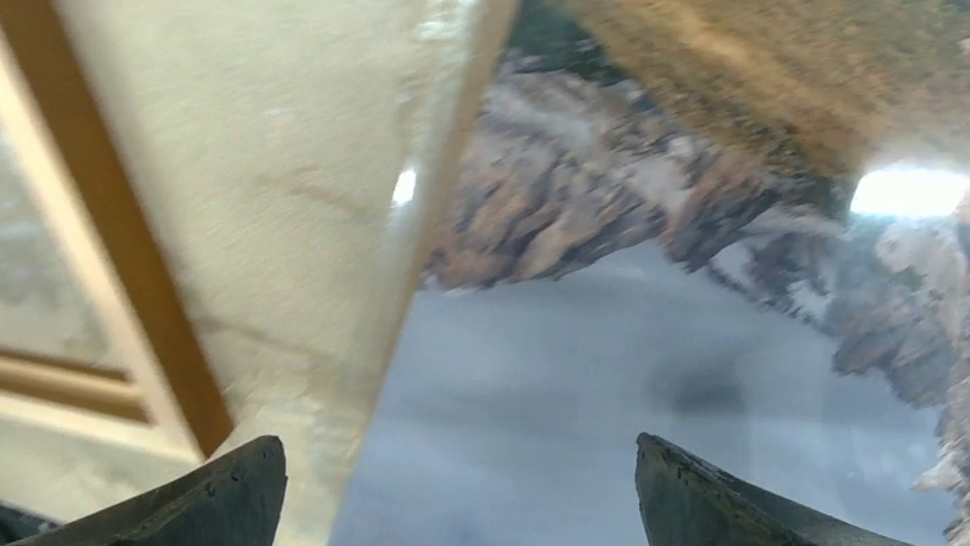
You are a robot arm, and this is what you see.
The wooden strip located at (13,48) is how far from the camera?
About 5.6 inches.

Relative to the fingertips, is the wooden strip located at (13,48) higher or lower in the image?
Higher.

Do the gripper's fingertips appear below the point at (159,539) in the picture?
No.

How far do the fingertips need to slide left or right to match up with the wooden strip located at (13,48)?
Left 4.2 inches.

